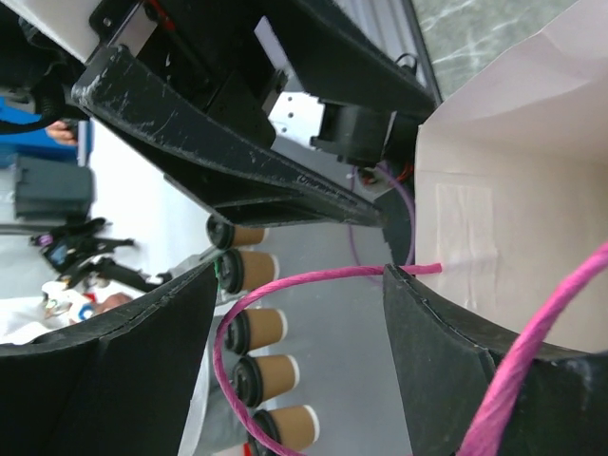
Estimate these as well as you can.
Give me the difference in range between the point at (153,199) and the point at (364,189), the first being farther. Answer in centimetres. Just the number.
169.8

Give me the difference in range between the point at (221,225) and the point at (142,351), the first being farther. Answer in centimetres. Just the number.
63.6

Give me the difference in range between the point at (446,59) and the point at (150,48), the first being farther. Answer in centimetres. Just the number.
31.1

